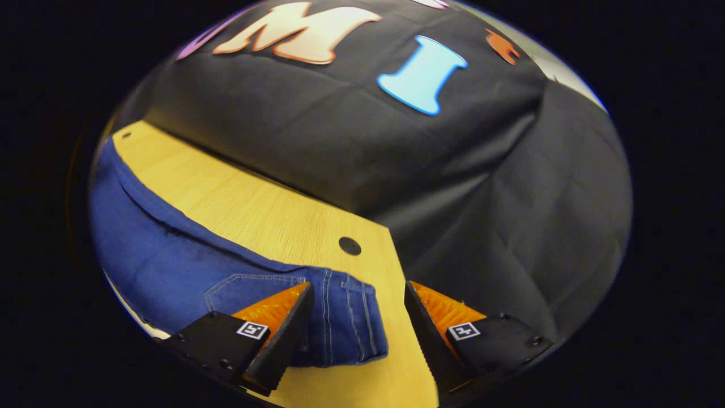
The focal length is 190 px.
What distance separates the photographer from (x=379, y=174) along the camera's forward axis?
457 mm

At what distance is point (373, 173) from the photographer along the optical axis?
45.2cm

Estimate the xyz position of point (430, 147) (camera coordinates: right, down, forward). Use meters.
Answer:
(0.173, -0.178, 0.423)

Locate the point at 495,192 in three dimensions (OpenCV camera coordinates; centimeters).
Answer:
(49.3, -6.6, 54.5)

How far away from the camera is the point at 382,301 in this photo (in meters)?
0.29

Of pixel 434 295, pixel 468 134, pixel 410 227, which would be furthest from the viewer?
pixel 410 227

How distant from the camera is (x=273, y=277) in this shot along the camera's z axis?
214mm

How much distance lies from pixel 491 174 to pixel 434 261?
460mm

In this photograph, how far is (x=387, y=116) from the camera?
0.35 m

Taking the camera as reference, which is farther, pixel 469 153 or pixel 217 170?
pixel 469 153

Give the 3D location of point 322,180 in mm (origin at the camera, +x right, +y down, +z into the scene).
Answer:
(-103, -79, 442)

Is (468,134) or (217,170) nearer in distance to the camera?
(217,170)

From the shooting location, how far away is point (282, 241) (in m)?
0.30

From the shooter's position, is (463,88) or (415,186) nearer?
(463,88)

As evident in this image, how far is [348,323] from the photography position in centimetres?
19.8

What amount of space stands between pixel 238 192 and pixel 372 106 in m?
0.36

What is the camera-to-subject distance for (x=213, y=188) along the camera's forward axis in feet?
0.93

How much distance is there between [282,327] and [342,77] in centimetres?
43.1

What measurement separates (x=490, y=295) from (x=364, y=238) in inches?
21.33

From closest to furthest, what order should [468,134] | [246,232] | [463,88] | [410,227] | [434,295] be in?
[434,295] < [246,232] < [463,88] < [468,134] < [410,227]

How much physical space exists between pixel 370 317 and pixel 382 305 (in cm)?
7.0

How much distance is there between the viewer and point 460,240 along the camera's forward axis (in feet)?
2.08

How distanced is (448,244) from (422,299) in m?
0.64
